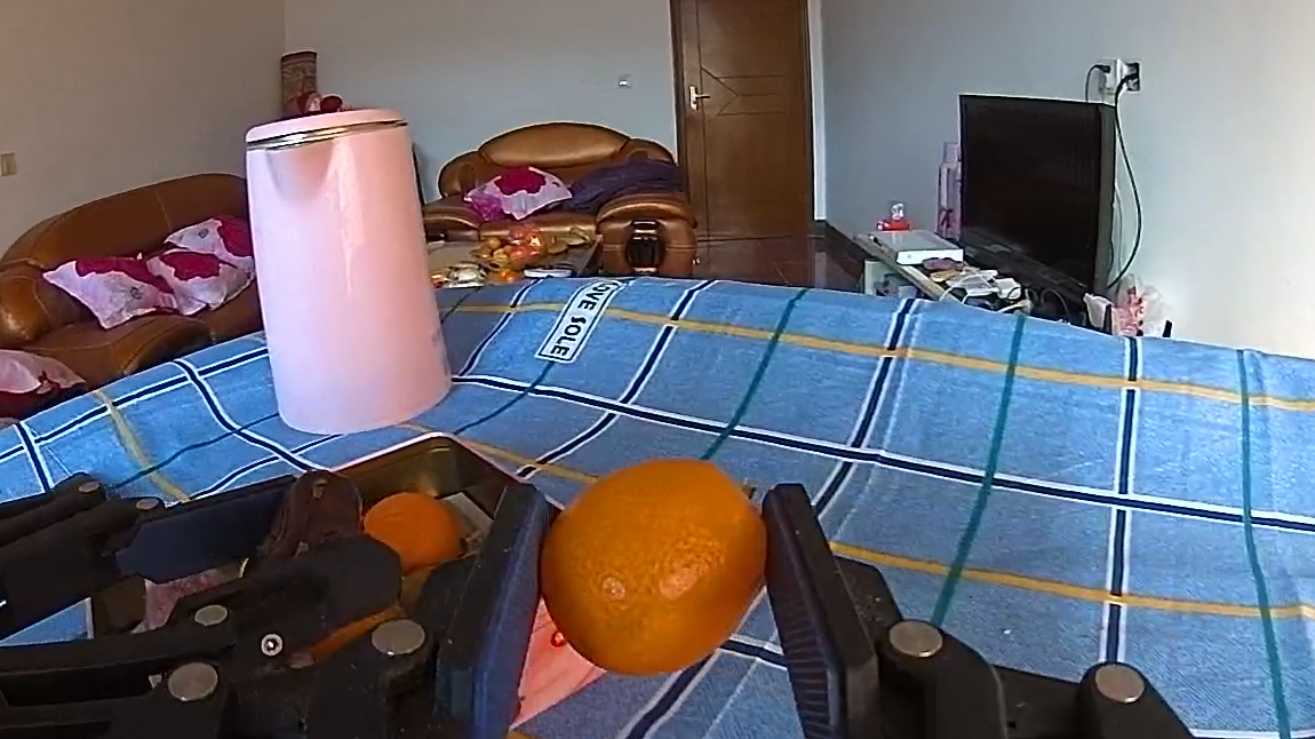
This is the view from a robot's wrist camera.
(1) Looking at the orange located at (650, 569), how wide is it in mm?
Solution: 37 mm
(2) How much is the distance from the black TV located at (1037, 160) to the orange located at (650, 569) in mm?
Solution: 1822 mm
(3) Could you estimate how far the blue checked cloth is from the camera in mm?
Solution: 270 mm
